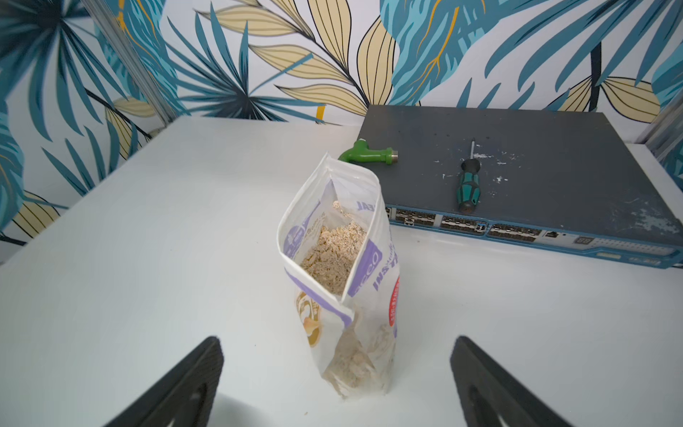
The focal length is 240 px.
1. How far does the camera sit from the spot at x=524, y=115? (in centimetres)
Its depth is about 48.2 cm.
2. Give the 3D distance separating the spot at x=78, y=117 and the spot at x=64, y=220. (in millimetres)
approx 247 mm
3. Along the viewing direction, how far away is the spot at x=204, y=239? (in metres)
0.424 m, roughly.
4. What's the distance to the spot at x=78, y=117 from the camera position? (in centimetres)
That's 56.2 cm.
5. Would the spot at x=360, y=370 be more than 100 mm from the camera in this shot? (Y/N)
Y
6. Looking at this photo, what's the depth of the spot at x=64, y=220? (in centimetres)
It's roughly 49.0 cm from the lens.
